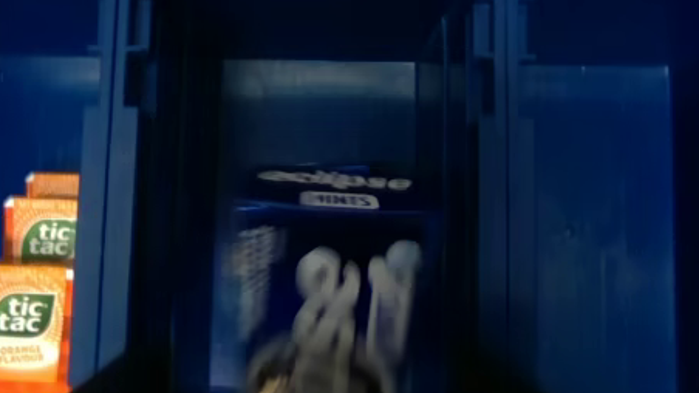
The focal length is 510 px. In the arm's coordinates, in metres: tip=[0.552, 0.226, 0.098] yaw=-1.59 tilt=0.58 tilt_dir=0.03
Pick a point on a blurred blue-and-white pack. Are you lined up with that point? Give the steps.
Blurred blue-and-white pack: at (320, 338)
Going straight down, the gripper lands at: (326, 291)
Gap right in the picture ≈ -0.001 m
Gap up in the picture ≈ -0.014 m
Picture right, in the arm's axes = (cos(yaw), sin(yaw)) = (cos(-1.59), sin(-1.59)) = (-0.019, -1.000)
Picture up, in the arm's axes = (-sin(yaw), cos(yaw)) = (1.000, -0.019)
Move = gap right * picture right + gap up * picture up = -0.001 * (-0.019, -1.000) + (-0.014) * (1.000, -0.019) = (-0.014, 0.001) m
Goal = tip + move = (0.552, 0.226) + (-0.014, 0.001) = (0.538, 0.227) m
Length of the move = sqrt((-0.014)^2 + 0.001^2) = 0.014 m
Lined up (within 0.02 m)? 0.014 < 0.02, so yes
